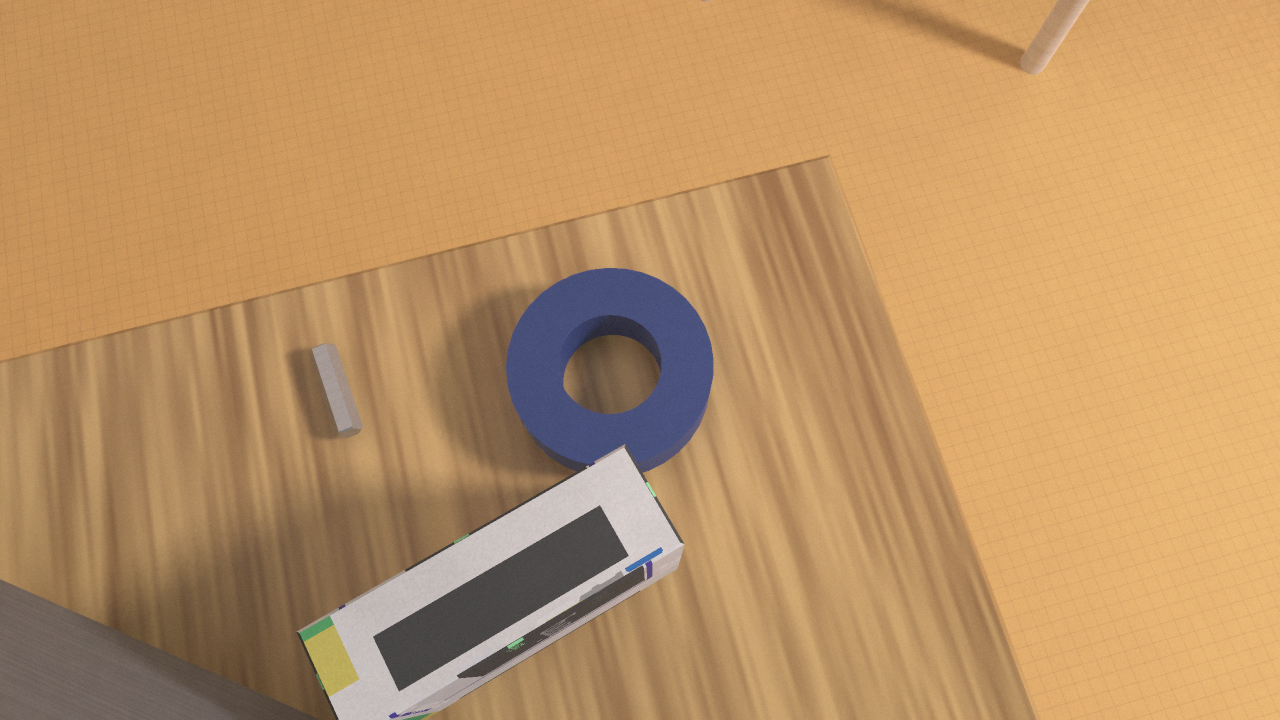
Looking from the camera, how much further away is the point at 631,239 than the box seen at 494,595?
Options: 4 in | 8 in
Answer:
4 in
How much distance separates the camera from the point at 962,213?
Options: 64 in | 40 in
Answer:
40 in
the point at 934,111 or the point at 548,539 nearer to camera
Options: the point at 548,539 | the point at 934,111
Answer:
the point at 548,539
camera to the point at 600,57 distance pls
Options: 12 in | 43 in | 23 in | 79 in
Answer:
43 in
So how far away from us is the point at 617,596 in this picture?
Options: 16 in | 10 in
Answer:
10 in
